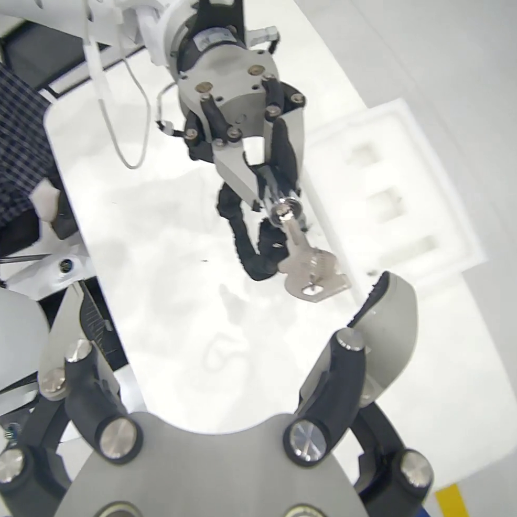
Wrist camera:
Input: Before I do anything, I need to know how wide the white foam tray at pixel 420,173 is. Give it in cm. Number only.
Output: 21
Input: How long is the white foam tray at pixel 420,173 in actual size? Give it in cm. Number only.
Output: 32
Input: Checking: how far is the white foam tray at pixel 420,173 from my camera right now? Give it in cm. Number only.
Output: 40
